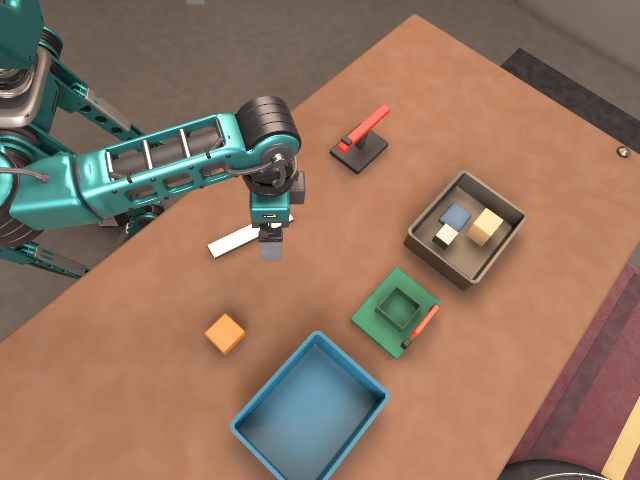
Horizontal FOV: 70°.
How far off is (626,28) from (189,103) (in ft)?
6.805

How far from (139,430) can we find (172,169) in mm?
419

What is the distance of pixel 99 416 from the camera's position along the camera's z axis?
67.2cm

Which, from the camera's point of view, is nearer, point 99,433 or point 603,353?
point 99,433

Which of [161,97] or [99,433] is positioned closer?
[99,433]

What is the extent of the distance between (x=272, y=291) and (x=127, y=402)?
274 mm

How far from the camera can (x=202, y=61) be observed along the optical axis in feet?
6.823

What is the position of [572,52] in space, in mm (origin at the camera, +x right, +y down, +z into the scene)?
(1272, -945, 2318)

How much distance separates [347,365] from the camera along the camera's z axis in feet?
2.293

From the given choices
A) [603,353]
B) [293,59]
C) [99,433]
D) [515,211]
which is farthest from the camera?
[293,59]

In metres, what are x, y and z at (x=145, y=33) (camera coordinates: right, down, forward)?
(-0.807, -0.955, 2.127)

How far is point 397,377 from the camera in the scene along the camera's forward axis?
0.733 meters

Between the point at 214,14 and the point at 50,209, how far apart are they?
2.073 metres

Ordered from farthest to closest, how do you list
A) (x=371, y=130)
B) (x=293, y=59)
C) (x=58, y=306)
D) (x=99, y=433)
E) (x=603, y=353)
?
1. (x=293, y=59)
2. (x=603, y=353)
3. (x=371, y=130)
4. (x=58, y=306)
5. (x=99, y=433)

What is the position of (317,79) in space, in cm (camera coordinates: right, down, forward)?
(-1.1, -72.9, 209.0)

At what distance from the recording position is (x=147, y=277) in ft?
2.534

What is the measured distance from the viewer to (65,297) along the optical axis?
0.746 metres

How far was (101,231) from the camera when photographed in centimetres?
166.8

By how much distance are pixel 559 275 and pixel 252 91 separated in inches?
61.76

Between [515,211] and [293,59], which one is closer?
[515,211]

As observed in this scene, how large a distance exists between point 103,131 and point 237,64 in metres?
0.657

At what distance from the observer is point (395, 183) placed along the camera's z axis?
900mm

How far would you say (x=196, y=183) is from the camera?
49.6cm
